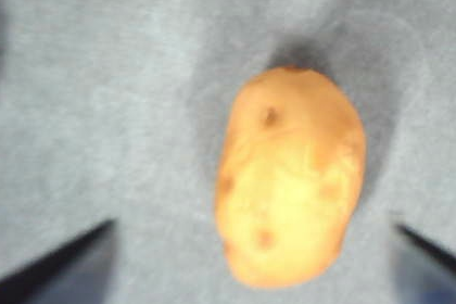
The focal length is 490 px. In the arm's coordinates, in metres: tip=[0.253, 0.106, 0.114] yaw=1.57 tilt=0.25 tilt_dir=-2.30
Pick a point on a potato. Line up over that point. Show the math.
Potato: at (291, 168)
Going straight down, the gripper lands at: (284, 176)
Error right in the image ≈ 0.002 m
Error up in the image ≈ 0.003 m
Image right, in the arm's axes = (cos(yaw), sin(yaw)) = (cos(1.57), sin(1.57)) = (0.001, 1.000)
Image up, in the arm's axes = (-sin(yaw), cos(yaw)) = (-1.000, 0.001)
Move = error right × image right + error up × image up = 0.002 × (0.001, 1.000) + 0.003 × (-1.000, 0.001) = (-0.003, 0.002) m
Target = tip + move = (0.253, 0.106) + (-0.003, 0.002) = (0.250, 0.108) m
Distance to move = √((-0.003)² + 0.002²) = 0.004 m
Already lined up (within 0.02 m)? 0.004 < 0.02, so yes
